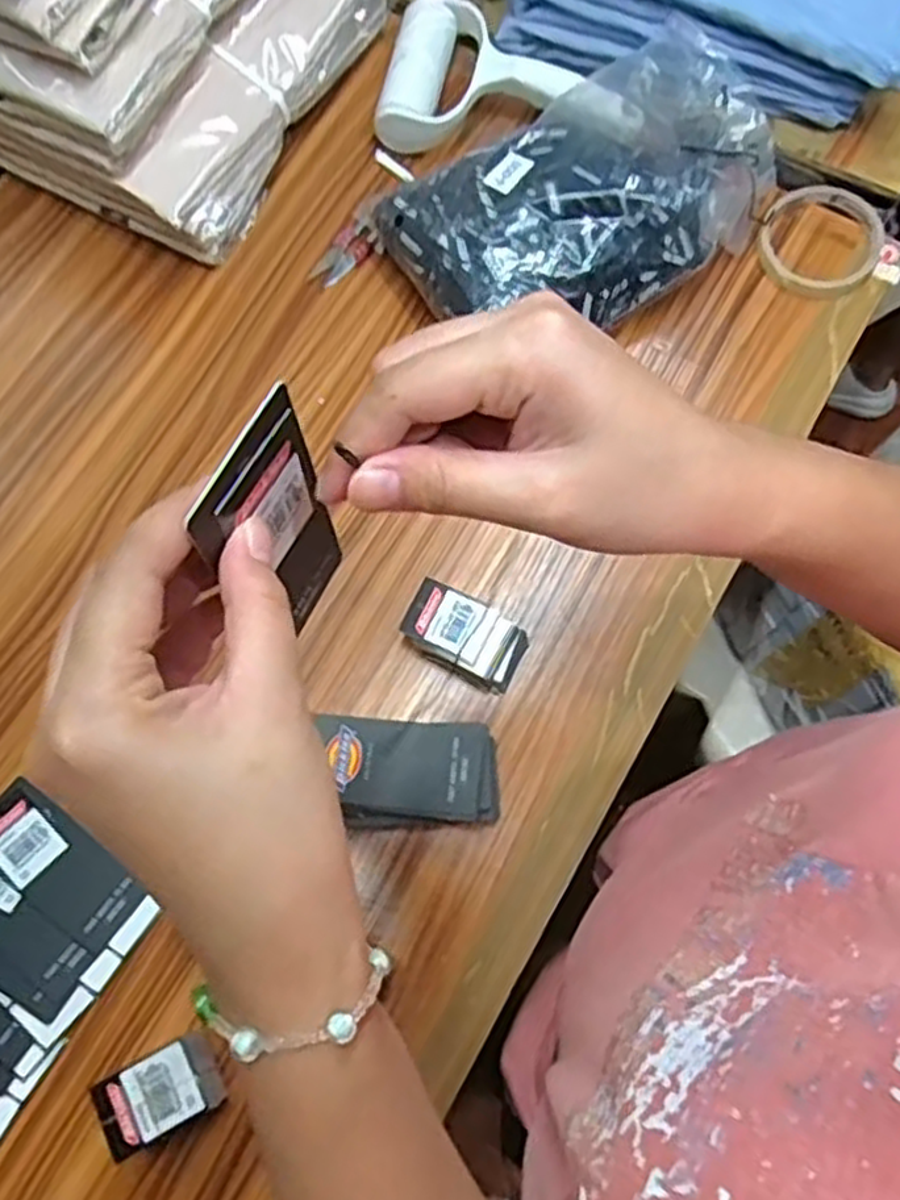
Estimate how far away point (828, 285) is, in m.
0.62
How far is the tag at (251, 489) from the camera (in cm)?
26.9
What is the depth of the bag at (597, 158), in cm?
60.5
